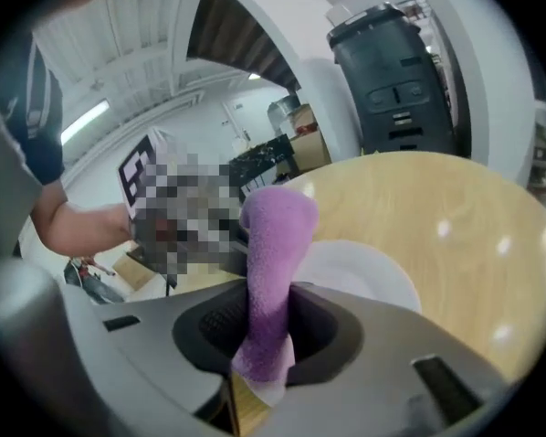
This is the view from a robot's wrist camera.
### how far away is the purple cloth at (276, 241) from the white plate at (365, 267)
3.6 in

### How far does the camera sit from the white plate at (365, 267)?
4.3 in

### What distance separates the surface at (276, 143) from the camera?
29.5 in

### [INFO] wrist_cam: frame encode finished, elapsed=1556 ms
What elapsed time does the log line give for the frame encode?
1556 ms

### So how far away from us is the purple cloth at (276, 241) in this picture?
3.5 in

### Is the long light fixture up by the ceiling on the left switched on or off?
The light is switched on.

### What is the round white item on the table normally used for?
It is a plate, normally used for serving or holding food.

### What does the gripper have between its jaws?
A purple cloth

